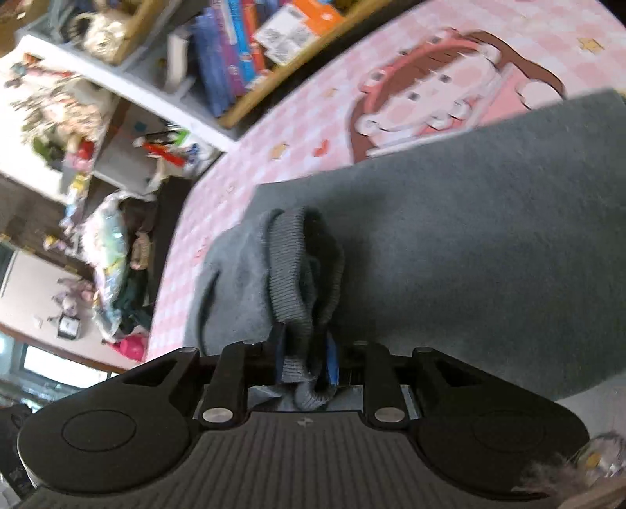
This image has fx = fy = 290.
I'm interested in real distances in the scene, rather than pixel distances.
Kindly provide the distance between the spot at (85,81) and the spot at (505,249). 73.5 cm
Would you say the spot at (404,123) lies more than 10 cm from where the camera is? yep
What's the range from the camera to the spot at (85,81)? 40.4 cm
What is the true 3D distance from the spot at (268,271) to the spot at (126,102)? 86.3 cm
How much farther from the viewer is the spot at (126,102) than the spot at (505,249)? 54.5 cm
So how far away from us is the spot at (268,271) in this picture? 14.7 cm
